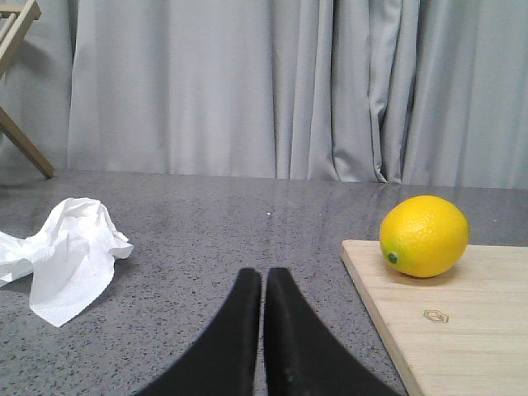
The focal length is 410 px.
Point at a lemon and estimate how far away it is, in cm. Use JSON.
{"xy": [424, 233], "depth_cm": 33.0}
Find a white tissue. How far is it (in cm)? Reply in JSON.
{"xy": [68, 256], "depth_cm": 35.0}
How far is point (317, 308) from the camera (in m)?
0.34
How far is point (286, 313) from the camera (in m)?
0.09
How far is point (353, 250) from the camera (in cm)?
40.5
